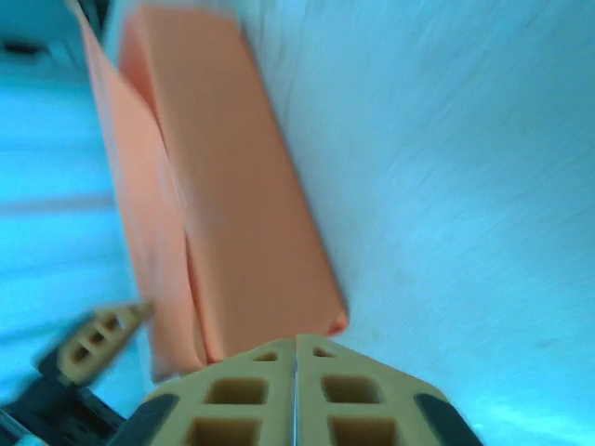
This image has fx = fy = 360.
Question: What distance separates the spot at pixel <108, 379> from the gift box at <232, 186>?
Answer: 67.6 centimetres

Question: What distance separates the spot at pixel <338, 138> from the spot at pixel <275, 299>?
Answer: 8.5 centimetres

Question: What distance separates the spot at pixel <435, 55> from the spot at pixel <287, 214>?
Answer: 10.1 centimetres

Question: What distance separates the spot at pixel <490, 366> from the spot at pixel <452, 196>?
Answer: 6.5 centimetres

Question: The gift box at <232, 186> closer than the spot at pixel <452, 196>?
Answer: no

